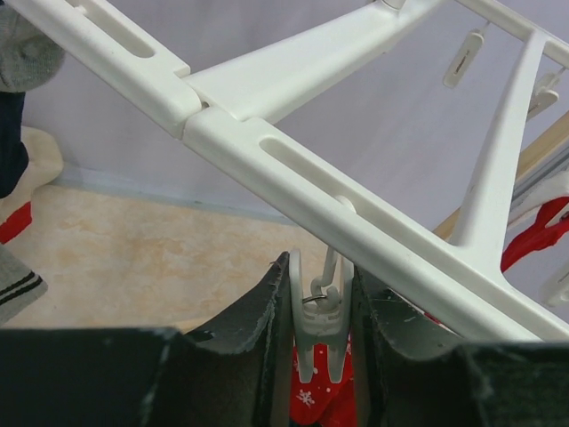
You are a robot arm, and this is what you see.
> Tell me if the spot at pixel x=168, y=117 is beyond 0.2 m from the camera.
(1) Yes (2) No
2
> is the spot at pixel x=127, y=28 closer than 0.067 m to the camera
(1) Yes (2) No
2
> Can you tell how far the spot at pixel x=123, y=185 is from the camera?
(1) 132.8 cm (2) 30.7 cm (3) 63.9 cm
3
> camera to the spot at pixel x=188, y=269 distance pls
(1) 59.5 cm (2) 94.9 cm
1
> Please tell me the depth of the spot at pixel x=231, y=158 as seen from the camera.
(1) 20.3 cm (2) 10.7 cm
2
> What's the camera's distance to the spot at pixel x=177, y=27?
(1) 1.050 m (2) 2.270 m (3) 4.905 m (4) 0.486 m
4
